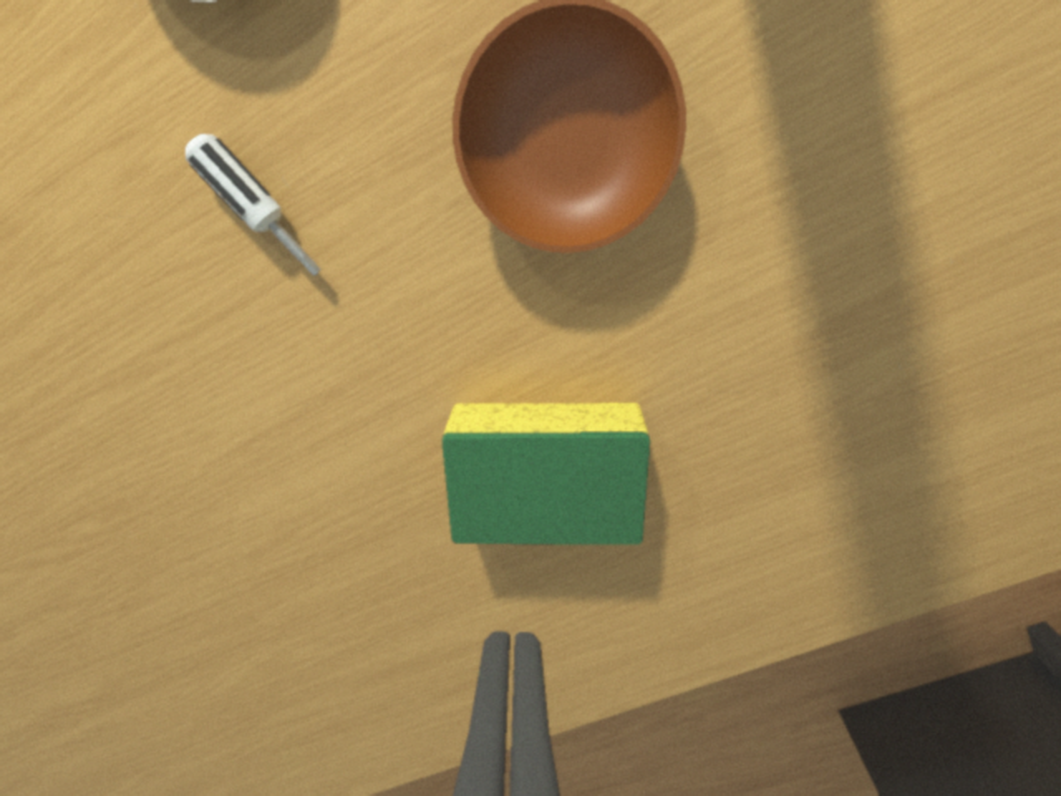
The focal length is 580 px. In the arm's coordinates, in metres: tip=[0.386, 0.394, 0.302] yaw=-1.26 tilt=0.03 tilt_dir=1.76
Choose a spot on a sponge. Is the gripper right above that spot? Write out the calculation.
Sponge: pixel (546, 473)
Going straight down, the gripper lands at: (539, 297)
Error right in the picture ≈ 0.007 m
Error up in the picture ≈ -0.082 m
Picture right, in the arm's axes = (cos(yaw), sin(yaw)) = (cos(-1.26), sin(-1.26)) = (0.306, -0.952)
Picture up, in the arm's axes = (-sin(yaw), cos(yaw)) = (0.952, 0.306)
Move = error right × picture right + error up × picture up = 0.007 × (0.306, -0.952) + (-0.082) × (0.952, 0.306) = (-0.076, -0.032) m
New position = tip + move = (0.386, 0.394) + (-0.076, -0.032) = (0.310, 0.362) m
Distance to move = √((-0.076)² + (-0.032)²) = 0.082 m
Lined up (within 0.02 m)? 0.082 ≥ 0.02, so no
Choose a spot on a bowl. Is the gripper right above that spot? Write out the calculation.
Bowl: pixel (569, 125)
Going straight down, the gripper lands at: (539, 297)
Error right in the picture ≈ 0.010 m
Error up in the picture ≈ 0.082 m
Picture right, in the arm's axes = (cos(yaw), sin(yaw)) = (cos(-1.26), sin(-1.26)) = (0.306, -0.952)
Picture up, in the arm's axes = (-sin(yaw), cos(yaw)) = (0.952, 0.306)
Move = error right × picture right + error up × picture up = 0.010 × (0.306, -0.952) + 0.082 × (0.952, 0.306) = (0.081, 0.016) m
New position = tip + move = (0.386, 0.394) + (0.081, 0.016) = (0.467, 0.410) m
Distance to move = √(0.081² + 0.016²) = 0.083 m
Lined up (within 0.02 m)? 0.083 ≥ 0.02, so no
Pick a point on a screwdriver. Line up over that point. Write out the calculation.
Screwdriver: pixel (241, 191)
Going straight down, the gripper lands at: (539, 297)
Error right in the picture ≈ -0.140 m
Error up in the picture ≈ 0.048 m
Picture right, in the arm's axes = (cos(yaw), sin(yaw)) = (cos(-1.26), sin(-1.26)) = (0.306, -0.952)
Picture up, in the arm's axes = (-sin(yaw), cos(yaw)) = (0.952, 0.306)
Move = error right × picture right + error up × picture up = -0.140 × (0.306, -0.952) + 0.048 × (0.952, 0.306) = (0.003, 0.148) m
New position = tip + move = (0.386, 0.394) + (0.003, 0.148) = (0.389, 0.542) m
Distance to move = √(0.003² + 0.148²) = 0.148 m
Lined up to begin with (within 0.02 m)? 0.148 ≥ 0.02, so no
